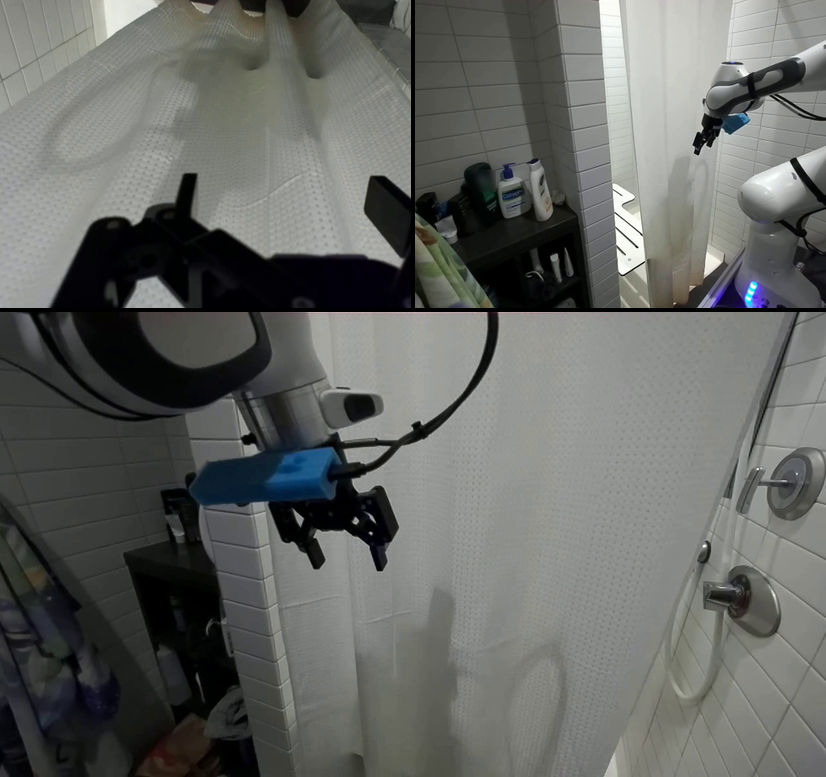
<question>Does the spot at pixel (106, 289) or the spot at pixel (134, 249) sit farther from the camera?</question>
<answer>spot at pixel (134, 249)</answer>
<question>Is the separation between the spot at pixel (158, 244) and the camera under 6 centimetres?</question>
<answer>no</answer>
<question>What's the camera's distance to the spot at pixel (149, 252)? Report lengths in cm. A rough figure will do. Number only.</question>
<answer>11</answer>
